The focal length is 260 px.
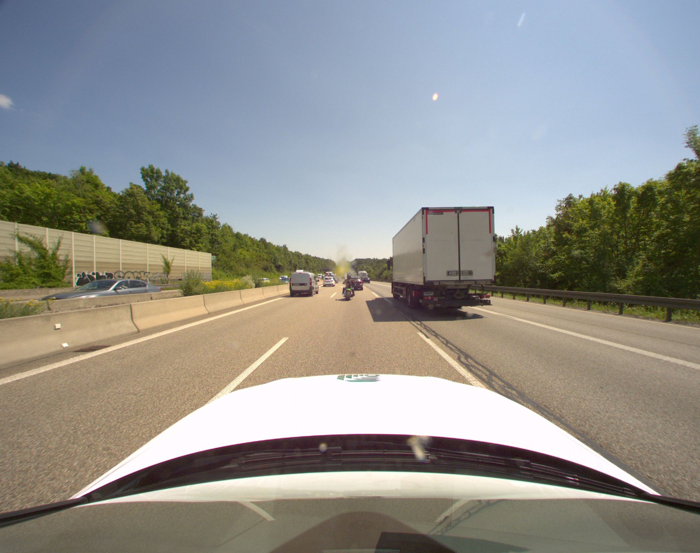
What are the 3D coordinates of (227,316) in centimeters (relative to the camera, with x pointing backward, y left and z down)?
(-1060, 515, 164)

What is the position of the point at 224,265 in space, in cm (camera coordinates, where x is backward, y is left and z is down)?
(-7147, 3553, -271)

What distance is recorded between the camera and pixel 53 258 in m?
22.7

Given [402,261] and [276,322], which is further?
[402,261]

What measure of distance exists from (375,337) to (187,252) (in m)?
45.0

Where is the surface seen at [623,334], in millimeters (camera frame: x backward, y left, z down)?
(-6303, -6478, 1422)

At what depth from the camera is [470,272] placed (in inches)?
352

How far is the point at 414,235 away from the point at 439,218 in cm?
186

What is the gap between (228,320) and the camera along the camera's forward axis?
9.34m

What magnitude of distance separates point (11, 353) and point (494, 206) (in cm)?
1232

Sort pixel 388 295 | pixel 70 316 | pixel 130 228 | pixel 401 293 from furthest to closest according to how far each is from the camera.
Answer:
pixel 130 228 → pixel 388 295 → pixel 401 293 → pixel 70 316

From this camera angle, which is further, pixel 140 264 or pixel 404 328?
pixel 140 264

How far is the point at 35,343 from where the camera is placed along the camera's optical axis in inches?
200

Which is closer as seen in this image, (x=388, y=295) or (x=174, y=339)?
(x=174, y=339)

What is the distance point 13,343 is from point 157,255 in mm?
36808

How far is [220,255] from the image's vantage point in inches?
2637

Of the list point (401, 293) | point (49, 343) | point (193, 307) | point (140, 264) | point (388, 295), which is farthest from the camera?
point (140, 264)

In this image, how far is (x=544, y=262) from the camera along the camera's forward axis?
27114mm

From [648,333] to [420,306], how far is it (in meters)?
6.76

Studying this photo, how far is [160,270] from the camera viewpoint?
3575cm

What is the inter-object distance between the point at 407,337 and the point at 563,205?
97.9ft

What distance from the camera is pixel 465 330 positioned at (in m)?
7.07

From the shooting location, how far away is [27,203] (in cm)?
2917
